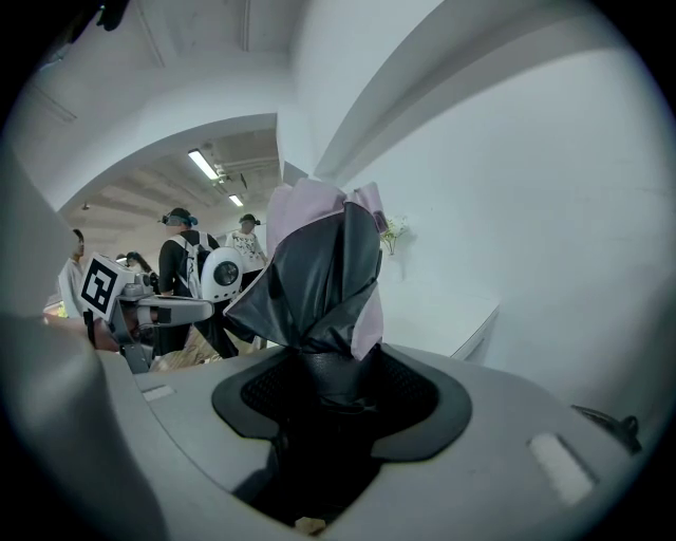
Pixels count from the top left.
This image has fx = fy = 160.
the spot at x=458, y=187 distance from lens (cm): 36.1
the spot at x=206, y=159 z-depth (cm): 218.6
farthest of the spot at x=257, y=181 and the spot at x=263, y=164: spot at x=257, y=181
straight-line distance the spot at x=301, y=340 to the spot at x=329, y=314 (cm): 2.3
depth to the spot at x=451, y=213 (cm): 41.1
the spot at x=301, y=340 camera range (cm): 8.7
the spot at x=329, y=314 depth (cm): 9.0
